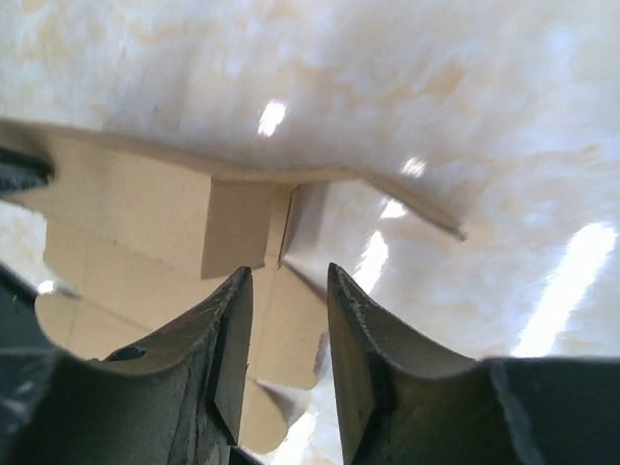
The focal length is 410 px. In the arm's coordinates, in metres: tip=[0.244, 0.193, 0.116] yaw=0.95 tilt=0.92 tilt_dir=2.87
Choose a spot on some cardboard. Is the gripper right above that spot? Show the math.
Cardboard: pixel (149, 230)
Spot straight below the gripper: (360, 248)
Gap right in the image ~ -0.082 m
Gap up in the image ~ 0.013 m
Image right, in the arm's axes = (cos(yaw), sin(yaw)) = (cos(0.95), sin(0.95)) = (0.582, 0.813)
Image up, in the arm's axes = (-sin(yaw), cos(yaw)) = (-0.813, 0.582)
Move = gap right * image right + gap up * image up = -0.082 * (0.582, 0.813) + 0.013 * (-0.813, 0.582) = (-0.058, -0.059) m
New position = tip + move = (0.244, 0.193) + (-0.058, -0.059) = (0.186, 0.134) m
Length of the move = sqrt((-0.058)**2 + (-0.059)**2) = 0.083 m
Lined up (within 0.02 m)? 0.083 >= 0.02, so no
